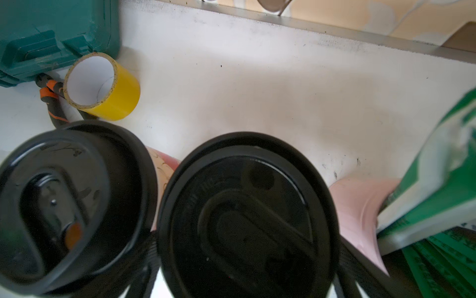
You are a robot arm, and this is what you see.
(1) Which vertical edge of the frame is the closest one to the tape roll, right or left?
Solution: left
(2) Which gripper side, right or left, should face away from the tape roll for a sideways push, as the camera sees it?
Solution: right
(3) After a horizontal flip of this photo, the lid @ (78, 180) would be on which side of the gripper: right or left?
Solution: right
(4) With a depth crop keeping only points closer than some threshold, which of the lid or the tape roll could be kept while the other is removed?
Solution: the lid
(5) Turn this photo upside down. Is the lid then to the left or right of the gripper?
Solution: right
